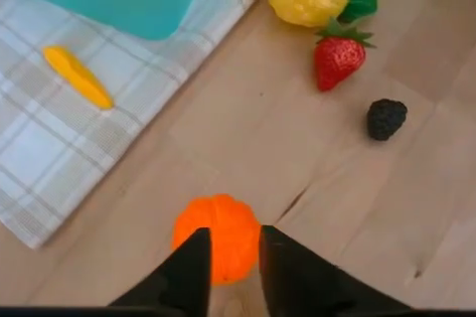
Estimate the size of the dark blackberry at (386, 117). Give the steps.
Physical span ~ 2.7 cm
Edge pixels: (386, 99), (386, 140)
Span in pixels = 140 - 99 = 41 px
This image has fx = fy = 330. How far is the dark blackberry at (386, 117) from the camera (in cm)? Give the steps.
Depth = focal length * physical span / span in pixels = 330 * 2.7 / 41 = 21.7 cm
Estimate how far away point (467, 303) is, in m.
0.196
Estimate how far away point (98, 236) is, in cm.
19.7
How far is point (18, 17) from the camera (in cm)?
23.7
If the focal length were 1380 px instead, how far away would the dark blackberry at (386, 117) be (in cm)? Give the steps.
Depth = focal length * physical span / span in pixels = 1380 * 2.7 / 41 = 90.9 cm
